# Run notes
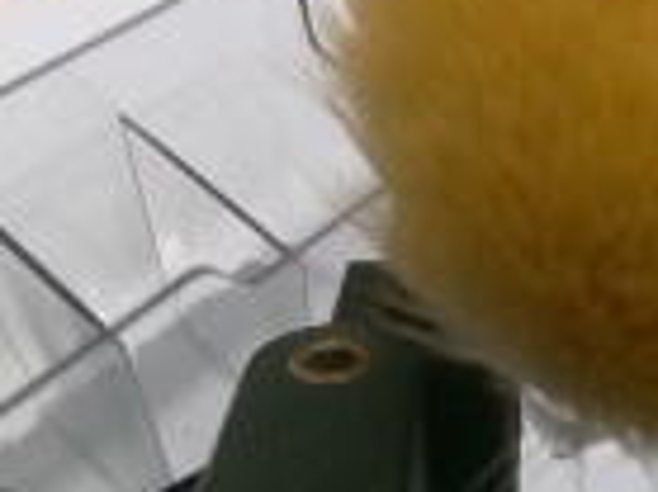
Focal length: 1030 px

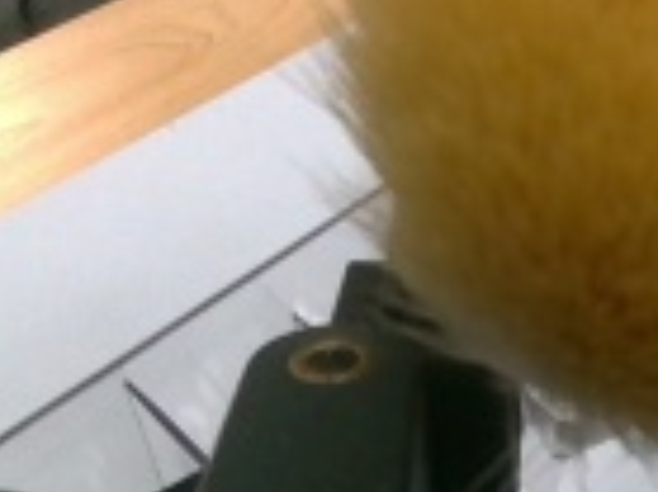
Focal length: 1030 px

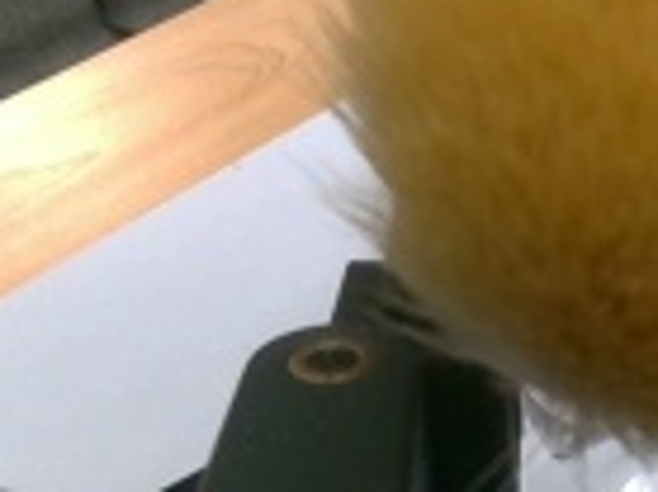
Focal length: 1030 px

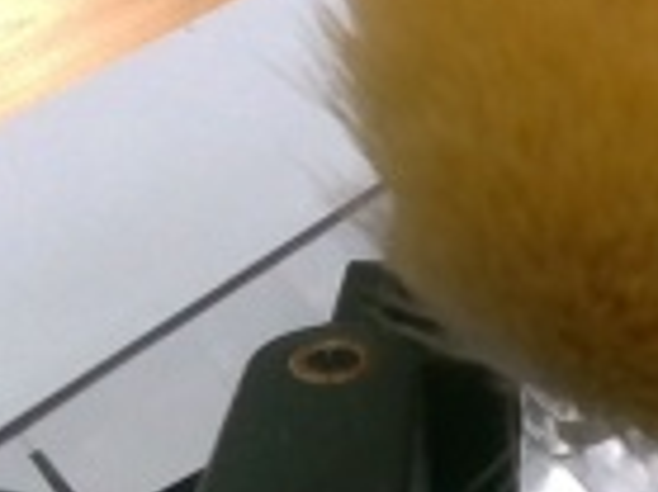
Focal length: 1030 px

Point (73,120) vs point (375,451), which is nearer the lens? point (375,451)
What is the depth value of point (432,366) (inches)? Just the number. 3.4
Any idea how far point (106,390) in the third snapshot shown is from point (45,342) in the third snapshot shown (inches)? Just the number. 1.0
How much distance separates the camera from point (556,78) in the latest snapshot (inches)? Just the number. 2.8
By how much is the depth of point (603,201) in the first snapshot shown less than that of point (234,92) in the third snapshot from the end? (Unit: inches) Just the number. 14.0
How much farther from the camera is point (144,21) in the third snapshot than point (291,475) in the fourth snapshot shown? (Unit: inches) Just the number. 56.5
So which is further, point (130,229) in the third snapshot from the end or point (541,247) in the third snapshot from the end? point (130,229) in the third snapshot from the end
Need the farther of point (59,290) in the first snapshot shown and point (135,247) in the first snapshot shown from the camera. point (135,247) in the first snapshot shown
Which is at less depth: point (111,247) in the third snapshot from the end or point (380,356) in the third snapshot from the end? point (380,356) in the third snapshot from the end
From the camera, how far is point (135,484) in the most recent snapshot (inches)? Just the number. 9.0
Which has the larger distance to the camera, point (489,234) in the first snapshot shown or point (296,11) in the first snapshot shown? point (296,11) in the first snapshot shown
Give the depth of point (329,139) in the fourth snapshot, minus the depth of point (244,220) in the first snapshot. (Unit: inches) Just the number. 2.5
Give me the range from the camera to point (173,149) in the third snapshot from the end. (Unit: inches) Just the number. 15.8
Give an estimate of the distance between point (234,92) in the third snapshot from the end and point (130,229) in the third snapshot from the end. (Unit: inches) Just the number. 3.1
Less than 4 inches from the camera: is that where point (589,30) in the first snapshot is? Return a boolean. true
